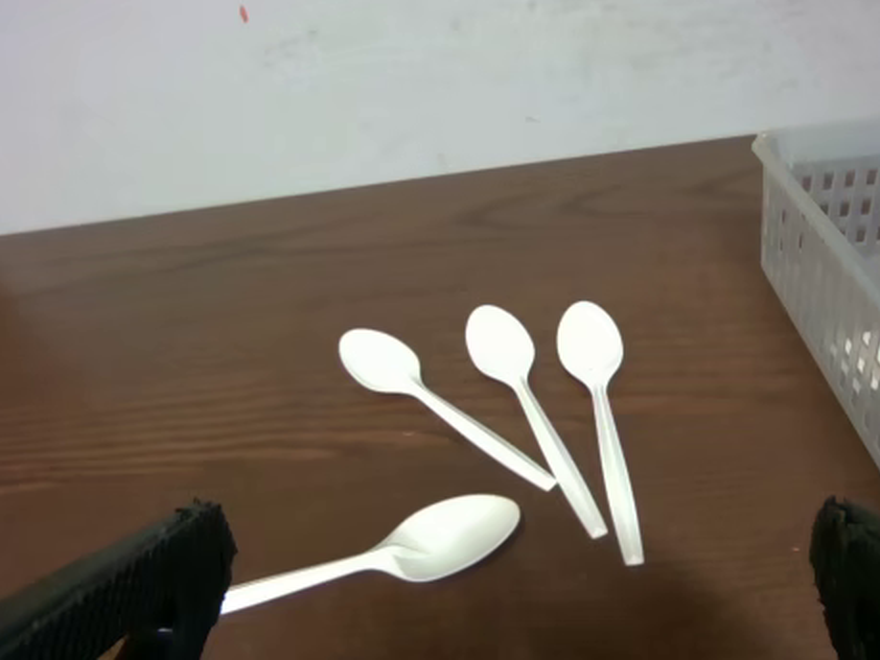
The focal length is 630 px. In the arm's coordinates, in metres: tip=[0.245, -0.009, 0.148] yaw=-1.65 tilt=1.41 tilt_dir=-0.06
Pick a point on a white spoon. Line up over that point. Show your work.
White spoon: pixel (380, 361)
Spot straight below the gripper: below the image
Offset right in the image ≈ -0.097 m
Offset up in the image ≈ 0.229 m
Image right, in the arm's axes = (cos(yaw), sin(yaw)) = (cos(-1.65), sin(-1.65)) = (-0.079, -0.997)
Image up, in the arm's axes = (-sin(yaw), cos(yaw)) = (0.997, -0.079)
Move = offset right × image right + offset up × image up = -0.097 × (-0.079, -0.997) + 0.229 × (0.997, -0.079) = (0.236, 0.079) m
Goal = tip + move = (0.245, -0.009) + (0.236, 0.079) = (0.481, 0.070) m
Length of the move = √(0.236² + 0.079²) = 0.249 m
Lined up already (within 0.02 m)? 0.249 ≥ 0.02, so no
